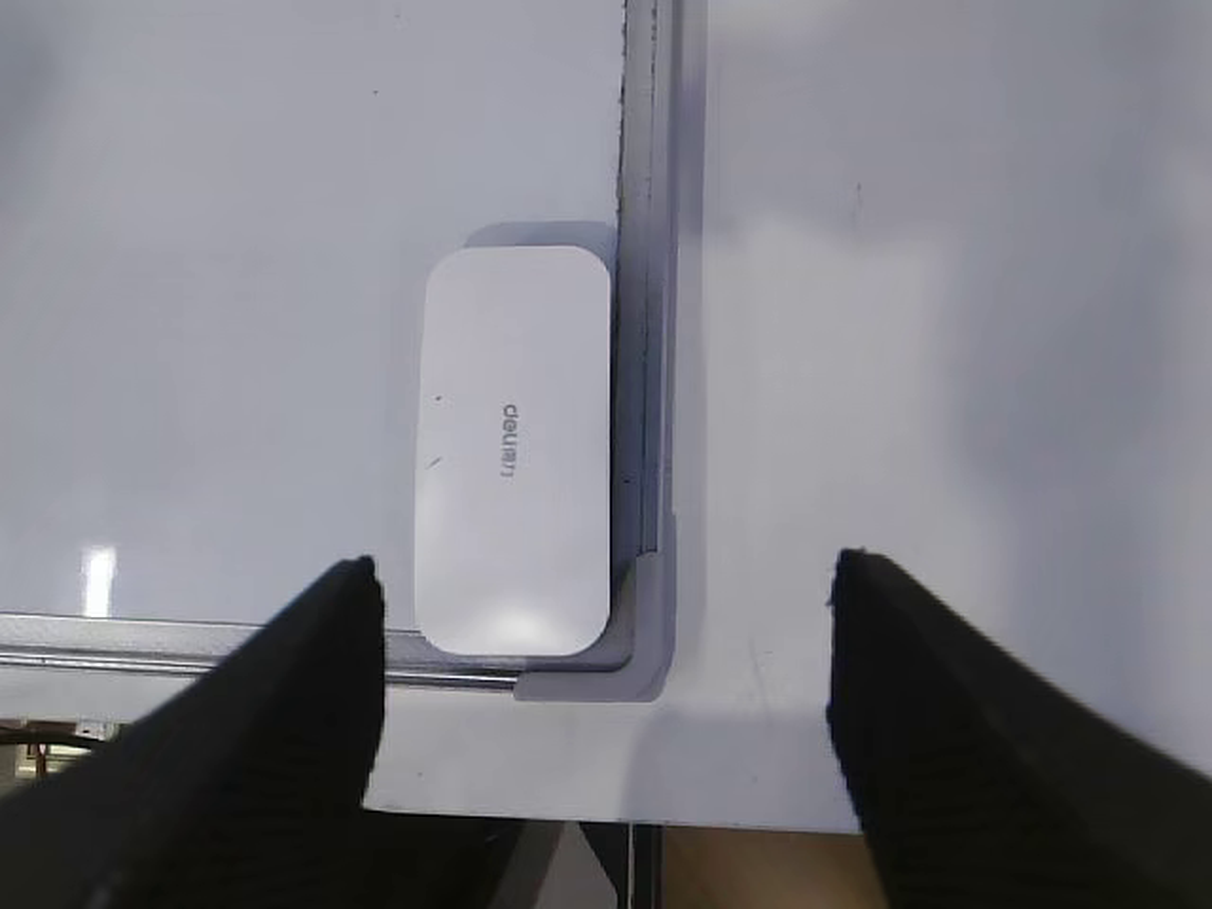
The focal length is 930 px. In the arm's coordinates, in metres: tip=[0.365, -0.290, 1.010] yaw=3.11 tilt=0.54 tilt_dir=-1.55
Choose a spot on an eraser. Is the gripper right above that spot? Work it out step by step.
Eraser: pixel (516, 445)
Spot straight below the gripper: (606, 563)
Offset right in the image ≈ -0.028 m
Offset up in the image ≈ 0.036 m
Image right, in the arm's axes = (cos(yaw), sin(yaw)) = (cos(3.11), sin(3.11)) = (-1.000, 0.032)
Image up, in the arm's axes = (-sin(yaw), cos(yaw)) = (-0.032, -1.000)
Move = offset right × image right + offset up × image up = -0.028 × (-1.000, 0.032) + 0.036 × (-0.032, -1.000) = (0.027, -0.037) m
Target = tip + move = (0.365, -0.290) + (0.027, -0.037) = (0.392, -0.327) m
Length of the move = √(0.027² + (-0.037)²) = 0.046 m
Lined up (within 0.02 m)? 0.046 ≥ 0.02, so no
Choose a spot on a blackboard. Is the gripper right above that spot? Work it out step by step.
Blackboard: pixel (285, 283)
Spot straight below the gripper: (606, 563)
Offset right in the image ≈ -0.117 m
Offset up in the image ≈ 0.100 m
Image right, in the arm's axes = (cos(yaw), sin(yaw)) = (cos(3.11), sin(3.11)) = (-1.000, 0.032)
Image up, in the arm's axes = (-sin(yaw), cos(yaw)) = (-0.032, -1.000)
Move = offset right × image right + offset up × image up = -0.117 × (-1.000, 0.032) + 0.100 × (-0.032, -1.000) = (0.114, -0.104) m
Target = tip + move = (0.365, -0.290) + (0.114, -0.104) = (0.479, -0.394) m
Length of the move = √(0.114² + (-0.104)²) = 0.154 m
Lined up (within 0.02 m)? 0.154 ≥ 0.02, so no
